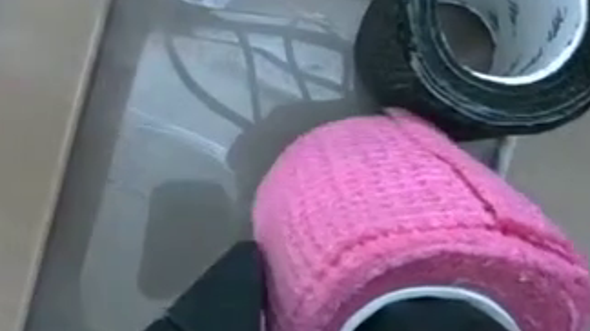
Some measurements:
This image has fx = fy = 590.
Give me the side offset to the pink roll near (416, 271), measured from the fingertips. It's 0.5 inches to the right.
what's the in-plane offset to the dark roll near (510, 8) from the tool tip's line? 1.9 inches to the right and 1.7 inches up in the gripper's frame.
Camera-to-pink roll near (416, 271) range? Approximately 3.1 inches.
